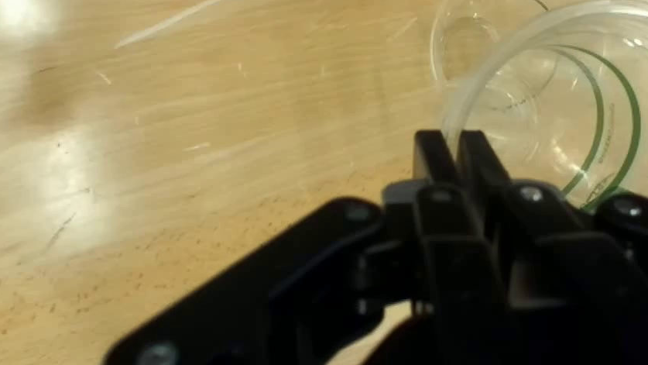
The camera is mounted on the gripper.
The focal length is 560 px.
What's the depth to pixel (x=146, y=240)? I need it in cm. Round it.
Around 42 centimeters.
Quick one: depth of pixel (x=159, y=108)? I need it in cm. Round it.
About 40 centimeters from the camera.
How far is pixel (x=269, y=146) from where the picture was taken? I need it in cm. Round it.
40 centimeters from the camera.
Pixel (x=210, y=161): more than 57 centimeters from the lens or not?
No
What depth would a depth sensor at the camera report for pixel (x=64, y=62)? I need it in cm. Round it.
Maybe 39 centimeters.
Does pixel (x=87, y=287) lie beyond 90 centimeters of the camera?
No
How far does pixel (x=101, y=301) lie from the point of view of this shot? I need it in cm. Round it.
Estimated at 43 centimeters.
